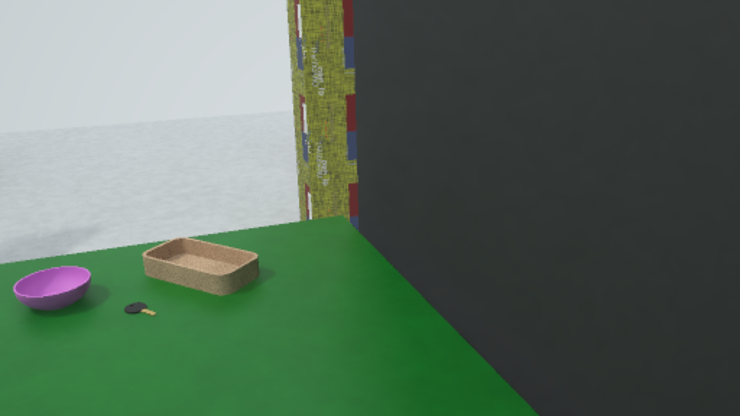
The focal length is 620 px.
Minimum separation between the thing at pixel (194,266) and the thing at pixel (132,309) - 0.07 m
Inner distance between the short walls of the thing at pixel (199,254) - 0.16 m
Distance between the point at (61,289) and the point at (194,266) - 0.18 m
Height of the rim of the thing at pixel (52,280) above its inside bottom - 0.03 m
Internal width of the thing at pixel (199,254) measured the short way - 0.08 m
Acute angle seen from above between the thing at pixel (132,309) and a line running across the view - 32 degrees
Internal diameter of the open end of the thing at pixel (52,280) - 0.09 m
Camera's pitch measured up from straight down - 70 degrees
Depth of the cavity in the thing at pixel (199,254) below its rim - 0.03 m
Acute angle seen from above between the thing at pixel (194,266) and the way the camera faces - 61 degrees
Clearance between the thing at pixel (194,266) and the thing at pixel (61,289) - 0.08 m
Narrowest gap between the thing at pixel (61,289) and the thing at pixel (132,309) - 0.06 m
